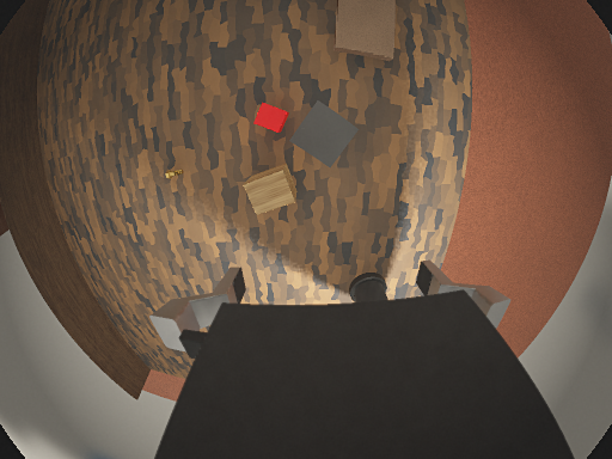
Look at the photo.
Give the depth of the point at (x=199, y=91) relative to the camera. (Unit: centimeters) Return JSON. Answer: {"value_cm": 31.9}
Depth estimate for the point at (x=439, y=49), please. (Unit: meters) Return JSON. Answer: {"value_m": 0.273}
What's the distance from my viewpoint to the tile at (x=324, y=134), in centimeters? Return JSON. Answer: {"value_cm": 36.0}
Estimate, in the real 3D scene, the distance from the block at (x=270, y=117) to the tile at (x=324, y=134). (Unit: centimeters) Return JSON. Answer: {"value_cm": 9.9}
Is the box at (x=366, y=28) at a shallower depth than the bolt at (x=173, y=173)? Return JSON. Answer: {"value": true}
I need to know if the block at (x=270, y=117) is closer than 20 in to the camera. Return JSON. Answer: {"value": true}
